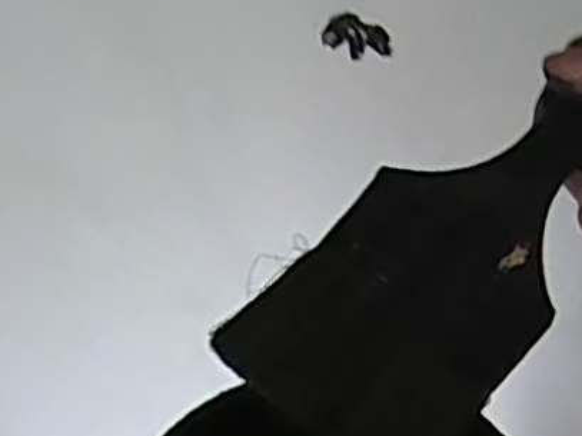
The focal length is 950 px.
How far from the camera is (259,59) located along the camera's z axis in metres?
1.163

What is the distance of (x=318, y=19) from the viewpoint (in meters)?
1.104

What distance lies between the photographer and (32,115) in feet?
4.391

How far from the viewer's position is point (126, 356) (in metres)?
1.589

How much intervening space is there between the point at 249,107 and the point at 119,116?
18.3 cm

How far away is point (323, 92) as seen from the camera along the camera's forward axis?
1164mm

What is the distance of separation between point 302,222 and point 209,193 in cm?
13.2

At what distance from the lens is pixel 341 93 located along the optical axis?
45.54 inches

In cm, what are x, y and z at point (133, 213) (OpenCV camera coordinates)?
(-21.4, -0.3, 140.6)

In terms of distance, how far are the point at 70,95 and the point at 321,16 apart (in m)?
0.373

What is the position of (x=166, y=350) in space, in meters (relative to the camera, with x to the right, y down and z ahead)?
(-0.194, 0.215, 1.568)

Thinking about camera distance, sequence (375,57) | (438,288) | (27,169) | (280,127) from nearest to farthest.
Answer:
(438,288) → (375,57) → (280,127) → (27,169)

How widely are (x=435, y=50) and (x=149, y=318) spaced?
0.678 metres

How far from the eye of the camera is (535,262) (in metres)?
0.277

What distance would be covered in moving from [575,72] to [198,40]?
3.061 feet

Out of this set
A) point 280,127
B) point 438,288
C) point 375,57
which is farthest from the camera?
point 280,127

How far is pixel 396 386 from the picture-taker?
0.285 m

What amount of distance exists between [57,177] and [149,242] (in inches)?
5.83

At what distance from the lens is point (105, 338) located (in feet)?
5.153

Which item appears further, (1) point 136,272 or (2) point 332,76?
(1) point 136,272

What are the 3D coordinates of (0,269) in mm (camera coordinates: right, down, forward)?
(-426, 82, 1532)

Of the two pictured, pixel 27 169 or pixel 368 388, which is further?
pixel 27 169
